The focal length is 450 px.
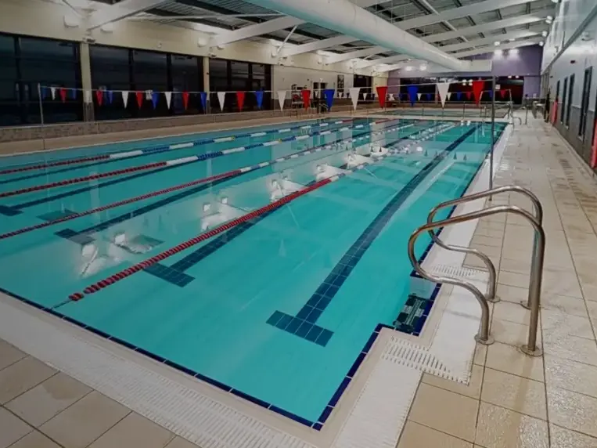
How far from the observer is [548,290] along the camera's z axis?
95.5 inches

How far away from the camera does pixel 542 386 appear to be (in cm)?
165

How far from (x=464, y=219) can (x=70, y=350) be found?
5.73ft

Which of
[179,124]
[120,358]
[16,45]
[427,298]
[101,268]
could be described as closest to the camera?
[120,358]

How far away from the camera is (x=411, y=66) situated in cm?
2547

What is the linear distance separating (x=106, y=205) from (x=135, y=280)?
220cm

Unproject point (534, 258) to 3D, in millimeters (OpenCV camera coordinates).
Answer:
(962, 142, 1839)

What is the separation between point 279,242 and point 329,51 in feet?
54.9

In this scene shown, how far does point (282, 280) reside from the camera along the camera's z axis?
315cm

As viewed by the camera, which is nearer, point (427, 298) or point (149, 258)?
point (427, 298)

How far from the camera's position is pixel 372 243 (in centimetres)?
386

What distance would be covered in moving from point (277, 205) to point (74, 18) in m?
7.50

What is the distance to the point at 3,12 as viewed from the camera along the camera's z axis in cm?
842

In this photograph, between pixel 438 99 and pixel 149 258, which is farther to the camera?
pixel 438 99

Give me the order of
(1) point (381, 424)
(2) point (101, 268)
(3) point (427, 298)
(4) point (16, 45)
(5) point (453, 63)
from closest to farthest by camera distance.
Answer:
1. (1) point (381, 424)
2. (3) point (427, 298)
3. (2) point (101, 268)
4. (4) point (16, 45)
5. (5) point (453, 63)

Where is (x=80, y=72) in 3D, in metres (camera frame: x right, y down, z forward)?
(-4.81, -3.34, 10.02)

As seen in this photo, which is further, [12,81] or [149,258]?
[12,81]

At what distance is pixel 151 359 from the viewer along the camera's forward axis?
1.97m

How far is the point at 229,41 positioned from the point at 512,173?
957 centimetres

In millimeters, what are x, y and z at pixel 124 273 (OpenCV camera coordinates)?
(-1220, 347, 3169)

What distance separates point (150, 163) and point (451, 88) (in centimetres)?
2421

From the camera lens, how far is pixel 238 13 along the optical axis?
11.0 m

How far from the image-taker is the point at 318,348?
94.2 inches
